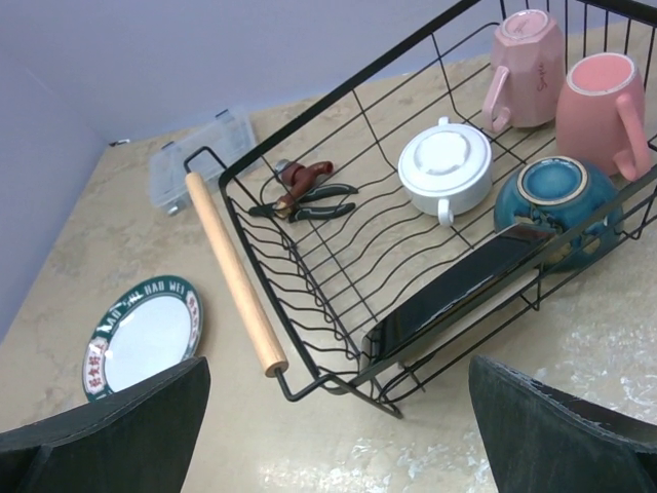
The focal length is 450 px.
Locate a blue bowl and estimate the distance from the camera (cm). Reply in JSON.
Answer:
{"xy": [556, 200], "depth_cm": 39.5}

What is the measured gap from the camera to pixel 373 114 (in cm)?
70.6

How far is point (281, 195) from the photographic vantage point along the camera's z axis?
2.274ft

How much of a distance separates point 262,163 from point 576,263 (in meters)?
0.508

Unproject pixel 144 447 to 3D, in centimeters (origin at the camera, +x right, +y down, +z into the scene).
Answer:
(-4.0, 4.4, 9.8)

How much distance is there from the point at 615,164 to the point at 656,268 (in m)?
0.110

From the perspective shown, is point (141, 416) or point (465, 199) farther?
point (465, 199)

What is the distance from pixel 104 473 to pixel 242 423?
46.4 cm

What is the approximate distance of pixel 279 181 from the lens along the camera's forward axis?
67.6 cm

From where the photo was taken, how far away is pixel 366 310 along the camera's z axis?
522mm

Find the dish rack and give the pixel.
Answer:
[351,90]

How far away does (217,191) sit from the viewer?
0.763 meters

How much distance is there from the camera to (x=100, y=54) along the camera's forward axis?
0.822 m

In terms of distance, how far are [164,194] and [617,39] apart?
2.334 ft

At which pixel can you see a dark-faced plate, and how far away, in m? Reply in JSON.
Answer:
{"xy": [459, 293], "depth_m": 0.295}

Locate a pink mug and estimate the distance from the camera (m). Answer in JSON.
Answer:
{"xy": [526, 57], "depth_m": 0.470}

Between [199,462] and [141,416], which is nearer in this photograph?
[141,416]

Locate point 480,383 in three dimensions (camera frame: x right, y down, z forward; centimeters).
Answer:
(4.5, 4.1, 13.0)

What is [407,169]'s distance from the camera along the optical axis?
51.6 cm

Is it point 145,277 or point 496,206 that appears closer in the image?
point 496,206

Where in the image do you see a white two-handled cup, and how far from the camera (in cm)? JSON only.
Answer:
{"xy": [443, 164], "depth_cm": 49.3}

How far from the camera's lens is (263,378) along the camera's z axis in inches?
21.02
